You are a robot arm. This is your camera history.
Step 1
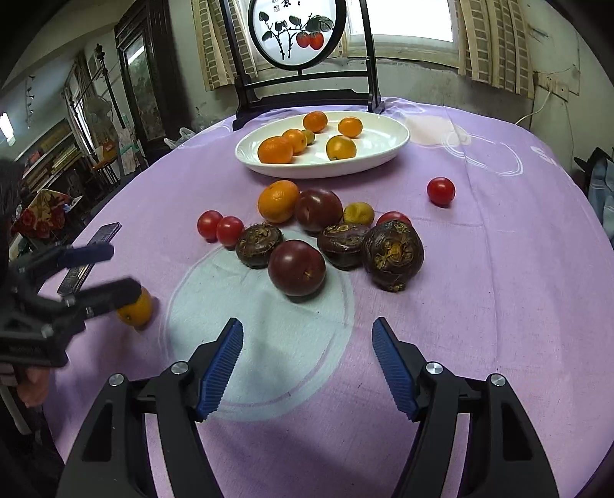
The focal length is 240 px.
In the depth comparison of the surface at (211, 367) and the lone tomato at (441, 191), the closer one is the surface at (211, 367).
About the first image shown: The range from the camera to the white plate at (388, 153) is 9.1 inches.
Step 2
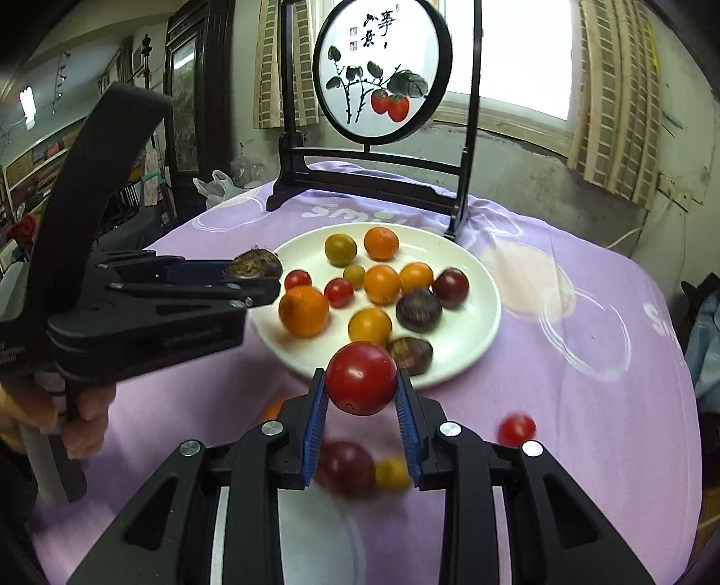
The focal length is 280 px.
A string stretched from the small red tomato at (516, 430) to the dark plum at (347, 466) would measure 4.9 inches.
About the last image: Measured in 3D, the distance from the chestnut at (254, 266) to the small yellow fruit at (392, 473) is 6.3 inches.
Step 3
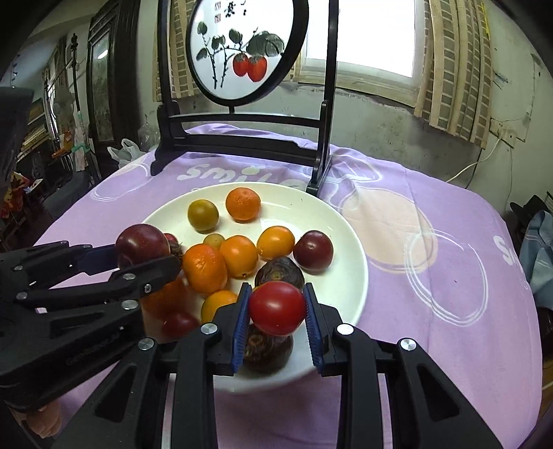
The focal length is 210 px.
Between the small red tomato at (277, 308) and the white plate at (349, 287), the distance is 4.2 inches.
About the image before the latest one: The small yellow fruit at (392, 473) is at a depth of 5.9 inches.
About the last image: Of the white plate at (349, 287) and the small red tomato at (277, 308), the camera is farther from the white plate.
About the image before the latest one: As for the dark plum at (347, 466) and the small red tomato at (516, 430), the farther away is the small red tomato.
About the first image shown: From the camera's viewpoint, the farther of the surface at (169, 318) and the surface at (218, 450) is the surface at (169, 318).
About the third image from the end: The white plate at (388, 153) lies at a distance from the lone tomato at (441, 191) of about 2.8 inches.
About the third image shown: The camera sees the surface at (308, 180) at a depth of 13.6 inches.
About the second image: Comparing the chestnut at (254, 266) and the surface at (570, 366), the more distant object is the surface at (570, 366).
